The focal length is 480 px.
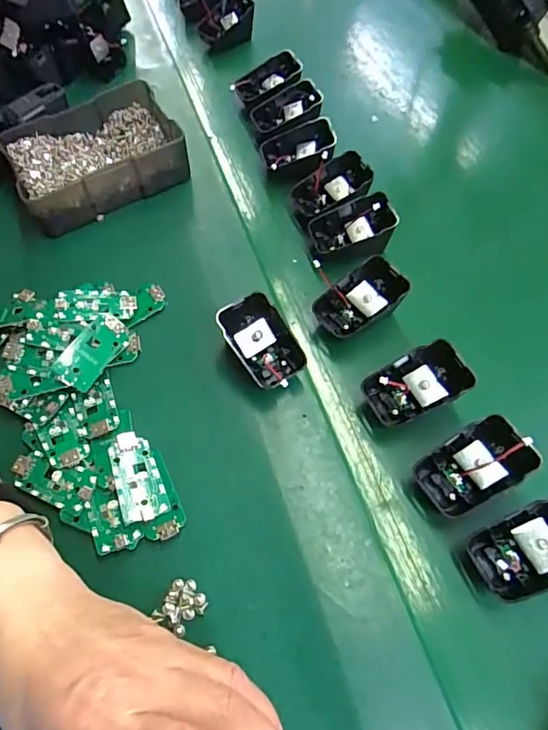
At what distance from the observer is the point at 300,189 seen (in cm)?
46.1

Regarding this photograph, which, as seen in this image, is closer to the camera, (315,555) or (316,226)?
(315,555)

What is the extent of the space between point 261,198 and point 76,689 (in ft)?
1.452

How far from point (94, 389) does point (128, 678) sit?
8.98 inches

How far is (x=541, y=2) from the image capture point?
590 millimetres

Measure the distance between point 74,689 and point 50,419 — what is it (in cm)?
21.5

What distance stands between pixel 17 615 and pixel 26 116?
481 mm

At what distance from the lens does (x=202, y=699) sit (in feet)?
0.572

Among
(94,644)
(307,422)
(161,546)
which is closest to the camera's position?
(94,644)

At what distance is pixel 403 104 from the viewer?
946 mm

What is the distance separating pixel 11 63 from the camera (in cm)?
55.0

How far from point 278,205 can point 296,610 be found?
0.365m

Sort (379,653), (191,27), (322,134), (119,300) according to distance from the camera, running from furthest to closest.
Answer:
(191,27) > (322,134) > (119,300) > (379,653)

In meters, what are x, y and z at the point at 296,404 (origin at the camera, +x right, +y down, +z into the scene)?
(0.016, 0.032, 0.363)

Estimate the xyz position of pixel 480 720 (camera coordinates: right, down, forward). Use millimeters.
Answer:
(115, 200, 268)

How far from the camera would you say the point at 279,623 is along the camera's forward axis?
0.284 metres

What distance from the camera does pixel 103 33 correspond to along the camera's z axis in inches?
22.22

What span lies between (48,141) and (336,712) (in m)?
0.543

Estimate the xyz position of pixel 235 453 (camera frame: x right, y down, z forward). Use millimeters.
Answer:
(-29, 66, 338)

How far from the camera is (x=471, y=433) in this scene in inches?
13.09

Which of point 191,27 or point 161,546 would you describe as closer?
point 161,546

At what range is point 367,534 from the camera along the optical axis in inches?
12.30

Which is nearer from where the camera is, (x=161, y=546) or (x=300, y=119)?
(x=161, y=546)
